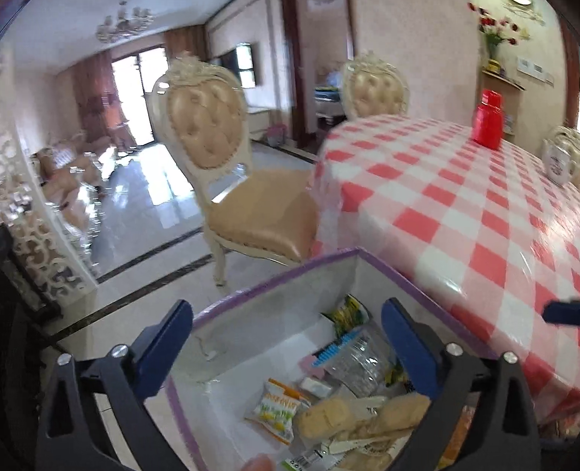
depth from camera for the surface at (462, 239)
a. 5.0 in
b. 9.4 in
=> b
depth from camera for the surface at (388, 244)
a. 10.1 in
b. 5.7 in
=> a
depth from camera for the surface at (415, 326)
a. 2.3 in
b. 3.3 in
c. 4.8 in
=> b
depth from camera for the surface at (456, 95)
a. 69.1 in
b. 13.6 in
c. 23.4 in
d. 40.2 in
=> d
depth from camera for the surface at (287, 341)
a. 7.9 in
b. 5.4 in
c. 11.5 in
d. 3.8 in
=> c
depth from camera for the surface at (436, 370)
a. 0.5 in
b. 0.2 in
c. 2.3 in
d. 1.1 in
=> c
